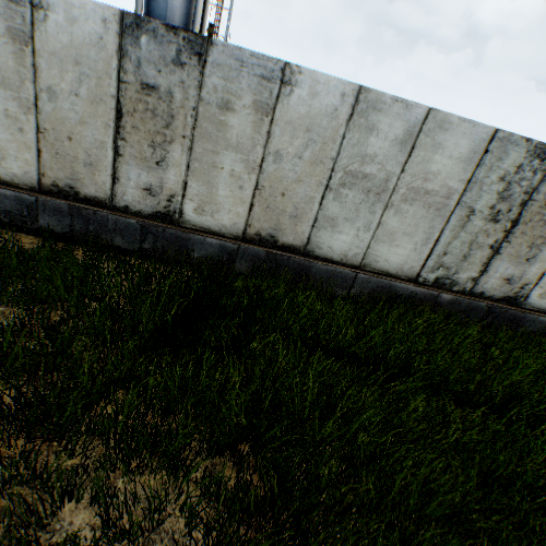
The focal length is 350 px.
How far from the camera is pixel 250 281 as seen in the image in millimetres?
6698

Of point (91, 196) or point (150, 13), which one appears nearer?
point (91, 196)

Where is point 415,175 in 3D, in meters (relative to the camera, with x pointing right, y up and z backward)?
(2.48, 1.69, -6.45)

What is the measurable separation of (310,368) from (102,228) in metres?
4.61

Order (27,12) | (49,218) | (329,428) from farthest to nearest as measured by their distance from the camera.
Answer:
1. (49,218)
2. (27,12)
3. (329,428)

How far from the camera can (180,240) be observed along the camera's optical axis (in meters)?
6.60

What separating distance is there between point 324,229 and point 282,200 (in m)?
1.00

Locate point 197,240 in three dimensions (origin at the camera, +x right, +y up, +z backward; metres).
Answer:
(-1.46, 0.60, -6.62)

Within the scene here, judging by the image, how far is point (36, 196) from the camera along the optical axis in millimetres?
6058

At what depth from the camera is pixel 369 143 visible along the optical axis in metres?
6.17

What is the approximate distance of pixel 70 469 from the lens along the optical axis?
2.87 meters

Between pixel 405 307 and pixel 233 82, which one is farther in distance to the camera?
pixel 405 307

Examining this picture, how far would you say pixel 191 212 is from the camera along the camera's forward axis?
21.1 feet

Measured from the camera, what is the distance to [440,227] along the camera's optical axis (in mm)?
6908

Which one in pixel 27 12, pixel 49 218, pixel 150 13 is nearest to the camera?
pixel 27 12

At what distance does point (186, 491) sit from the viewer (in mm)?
2999

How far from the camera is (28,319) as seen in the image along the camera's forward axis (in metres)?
4.22

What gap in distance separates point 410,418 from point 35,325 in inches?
183

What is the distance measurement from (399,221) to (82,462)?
6.20 meters

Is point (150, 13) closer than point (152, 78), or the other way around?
point (152, 78)

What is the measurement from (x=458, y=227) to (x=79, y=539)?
727cm

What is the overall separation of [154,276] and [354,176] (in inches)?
153

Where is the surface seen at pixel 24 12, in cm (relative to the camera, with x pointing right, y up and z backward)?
(-355, 370, -505)
